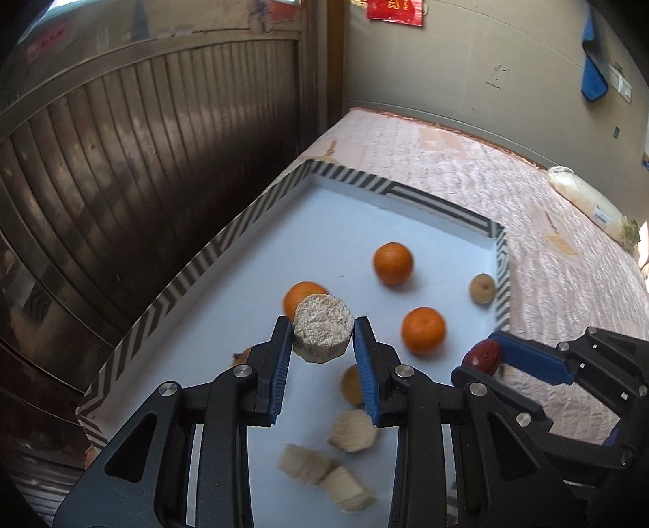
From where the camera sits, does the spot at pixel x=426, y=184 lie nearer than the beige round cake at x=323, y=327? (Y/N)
N.

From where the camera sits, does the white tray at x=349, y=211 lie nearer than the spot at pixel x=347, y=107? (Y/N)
Y.

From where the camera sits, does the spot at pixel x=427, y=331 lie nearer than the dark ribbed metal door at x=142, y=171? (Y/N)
Y.

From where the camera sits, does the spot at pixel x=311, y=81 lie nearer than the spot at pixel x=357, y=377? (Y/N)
N.

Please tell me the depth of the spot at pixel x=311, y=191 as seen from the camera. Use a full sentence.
Looking through the camera, the spot at pixel x=311, y=191 is about 27.3 centimetres away.

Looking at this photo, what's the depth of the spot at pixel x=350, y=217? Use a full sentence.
The spot at pixel x=350, y=217 appears at a camera distance of 24.8 centimetres.

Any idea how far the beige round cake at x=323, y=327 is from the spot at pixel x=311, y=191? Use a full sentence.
The estimated distance from the spot at pixel x=311, y=191 to the beige round cake at x=323, y=327 is 19.5 centimetres.

